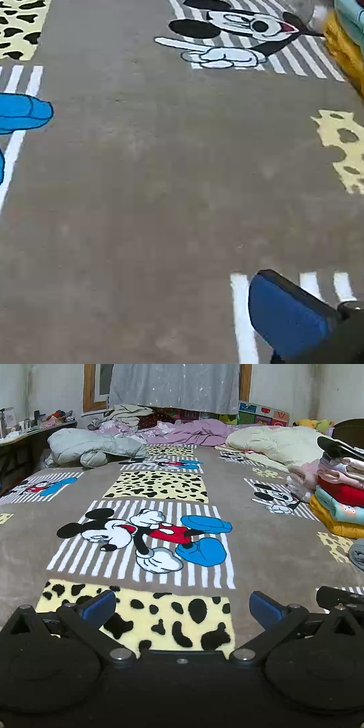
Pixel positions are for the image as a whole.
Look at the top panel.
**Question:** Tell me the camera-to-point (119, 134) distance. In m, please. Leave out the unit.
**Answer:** 0.420

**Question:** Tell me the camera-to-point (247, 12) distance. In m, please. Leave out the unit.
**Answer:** 0.668

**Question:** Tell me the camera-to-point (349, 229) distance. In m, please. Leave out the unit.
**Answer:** 0.348

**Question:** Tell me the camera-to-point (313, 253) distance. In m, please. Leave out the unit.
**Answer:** 0.329

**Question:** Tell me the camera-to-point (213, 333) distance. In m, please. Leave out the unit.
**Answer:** 0.278

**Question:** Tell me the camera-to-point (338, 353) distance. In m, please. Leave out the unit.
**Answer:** 0.078

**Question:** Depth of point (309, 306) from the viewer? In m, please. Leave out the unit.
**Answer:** 0.107

